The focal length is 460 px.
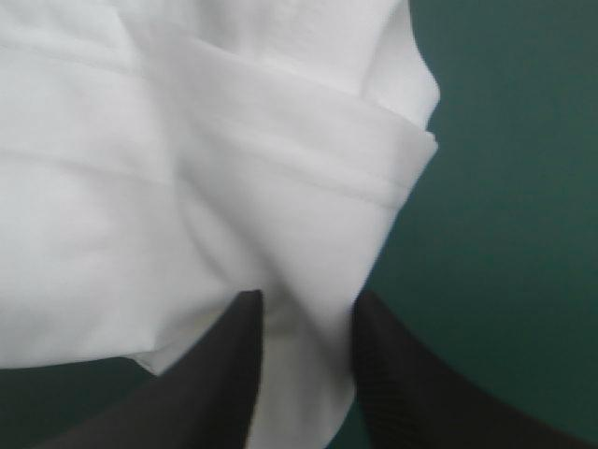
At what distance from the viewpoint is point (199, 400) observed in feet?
0.235

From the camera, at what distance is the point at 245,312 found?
0.341ft

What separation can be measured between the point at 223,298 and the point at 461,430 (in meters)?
0.090

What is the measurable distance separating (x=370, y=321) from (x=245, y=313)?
0.028 meters

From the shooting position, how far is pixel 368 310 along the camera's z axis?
0.106 m

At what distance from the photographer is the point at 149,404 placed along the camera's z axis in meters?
0.071

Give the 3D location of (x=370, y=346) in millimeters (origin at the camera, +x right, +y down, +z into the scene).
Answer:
(15, 30, 96)

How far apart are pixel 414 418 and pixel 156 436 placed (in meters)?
0.036

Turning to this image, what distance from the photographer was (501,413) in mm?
67

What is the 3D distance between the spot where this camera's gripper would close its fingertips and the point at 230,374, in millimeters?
43

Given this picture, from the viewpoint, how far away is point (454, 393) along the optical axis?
0.241ft

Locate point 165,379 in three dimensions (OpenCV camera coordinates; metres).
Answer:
(-0.022, 0.030, 0.079)

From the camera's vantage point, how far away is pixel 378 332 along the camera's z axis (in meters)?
0.095

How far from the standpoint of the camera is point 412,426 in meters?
0.066

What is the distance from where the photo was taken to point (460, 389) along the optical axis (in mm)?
75

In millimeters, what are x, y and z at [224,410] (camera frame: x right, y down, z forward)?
(-12, 34, 75)

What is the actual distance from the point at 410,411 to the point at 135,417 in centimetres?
4.0

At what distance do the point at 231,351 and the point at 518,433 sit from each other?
4.9cm

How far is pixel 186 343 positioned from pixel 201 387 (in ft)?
0.230
